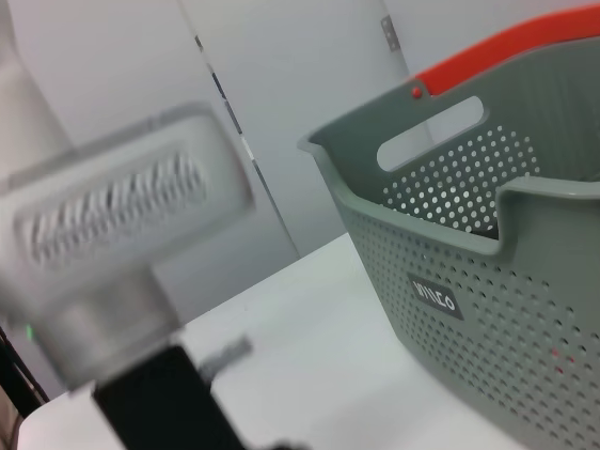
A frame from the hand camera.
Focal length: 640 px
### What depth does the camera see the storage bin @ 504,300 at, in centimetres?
31.3 centimetres.

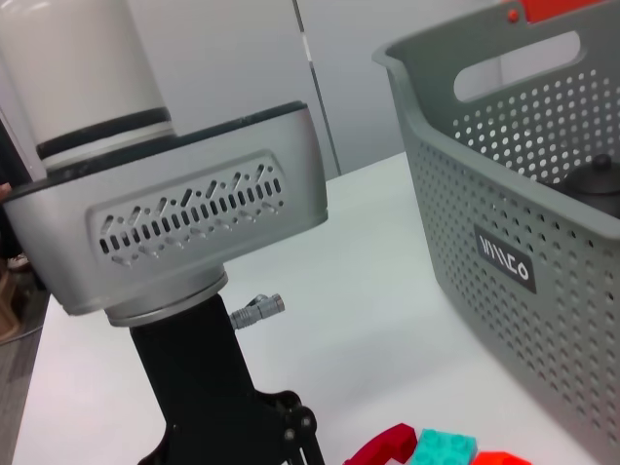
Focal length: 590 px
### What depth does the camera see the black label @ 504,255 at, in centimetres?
31.0 centimetres.

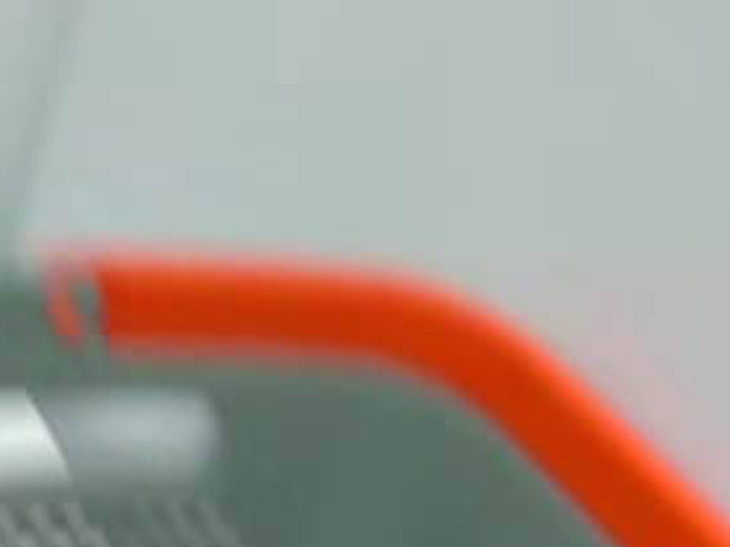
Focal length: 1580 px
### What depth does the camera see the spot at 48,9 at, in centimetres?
67.0 centimetres.

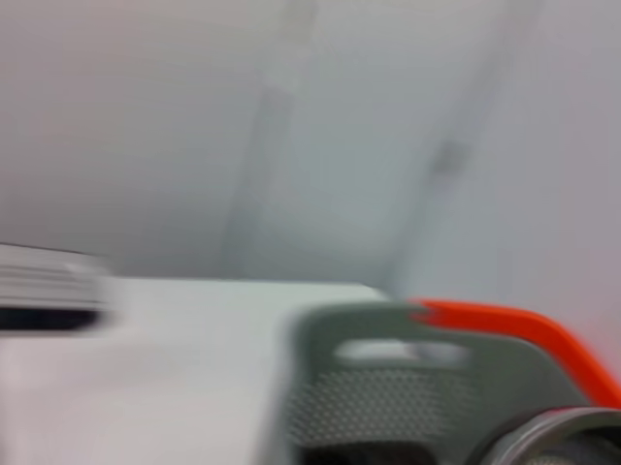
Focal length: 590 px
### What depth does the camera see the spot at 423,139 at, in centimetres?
71.9 centimetres.

